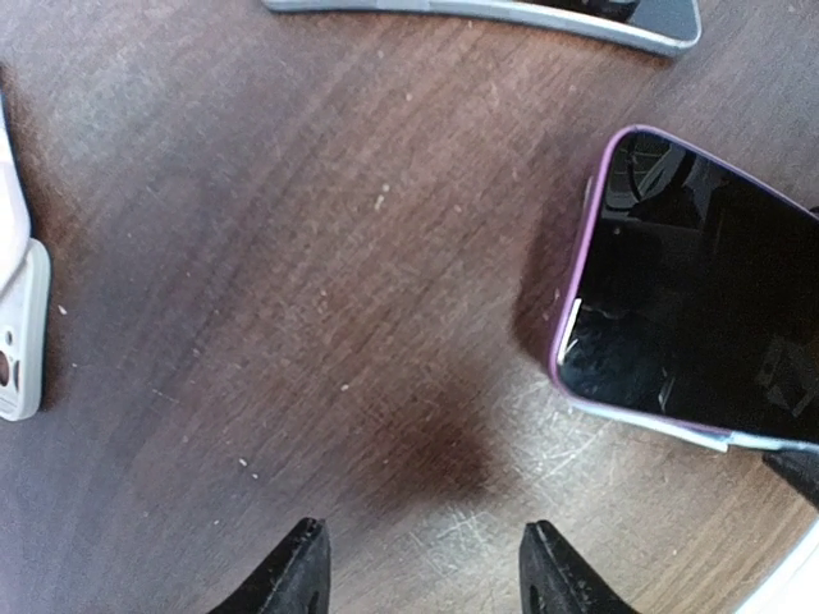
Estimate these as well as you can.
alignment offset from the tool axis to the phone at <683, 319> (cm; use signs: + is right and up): +7.1, +4.4
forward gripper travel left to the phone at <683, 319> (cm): 3.2
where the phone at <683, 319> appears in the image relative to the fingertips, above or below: above
